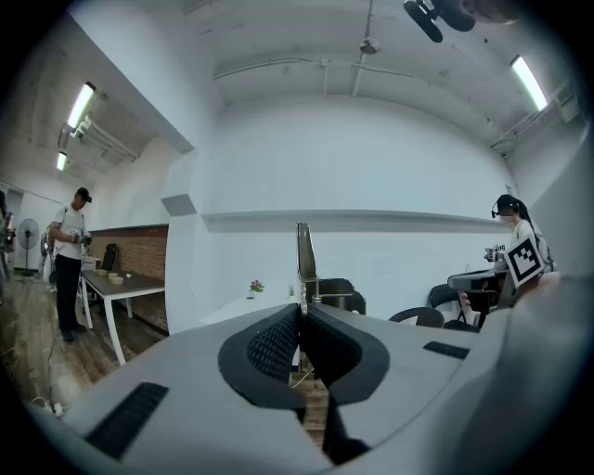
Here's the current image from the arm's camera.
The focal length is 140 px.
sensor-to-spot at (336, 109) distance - 1.33 metres
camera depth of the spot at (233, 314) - 0.80 metres
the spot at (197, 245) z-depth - 1.18 metres
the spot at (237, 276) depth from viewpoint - 1.27 metres
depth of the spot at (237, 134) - 1.35 metres
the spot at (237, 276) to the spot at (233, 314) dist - 0.52 metres
